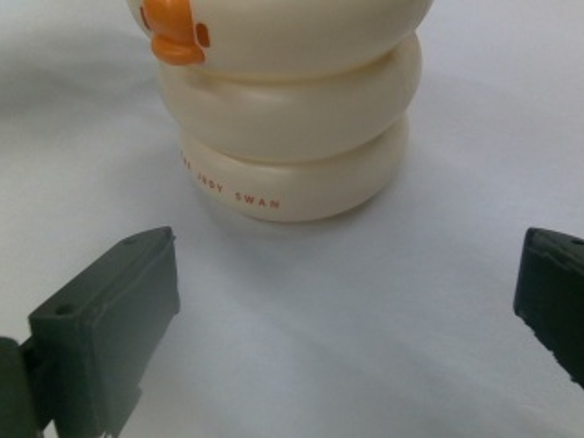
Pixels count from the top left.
Of the spot at (393, 183) and the spot at (303, 371), the more distant from the viewpoint is the spot at (393, 183).
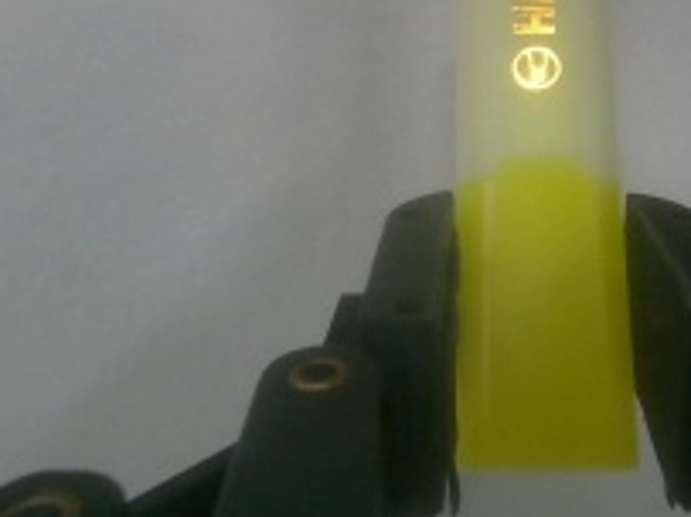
Of the spot at (529, 8) and the spot at (25, 399), the more distant from the viewpoint is the spot at (25, 399).
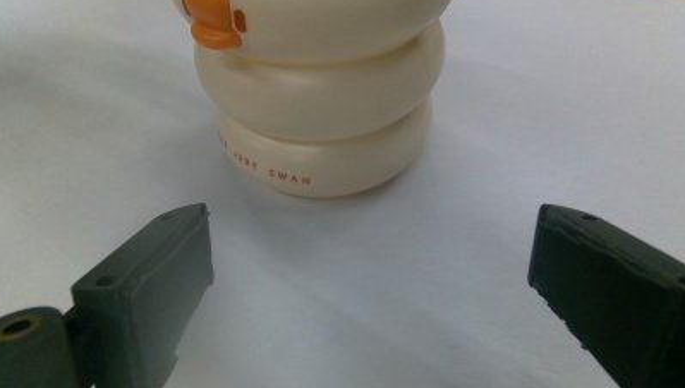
Of the spot at (287, 291) and the spot at (69, 143), the more distant from the viewpoint is the spot at (69, 143).
